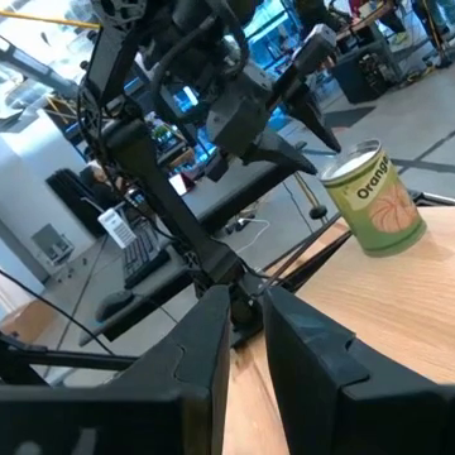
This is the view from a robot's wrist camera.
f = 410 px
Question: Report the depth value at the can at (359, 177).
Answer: about 40.3 centimeters

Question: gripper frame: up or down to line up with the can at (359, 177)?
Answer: down

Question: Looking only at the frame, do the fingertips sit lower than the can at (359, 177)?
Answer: yes

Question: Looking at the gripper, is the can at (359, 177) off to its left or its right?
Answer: right

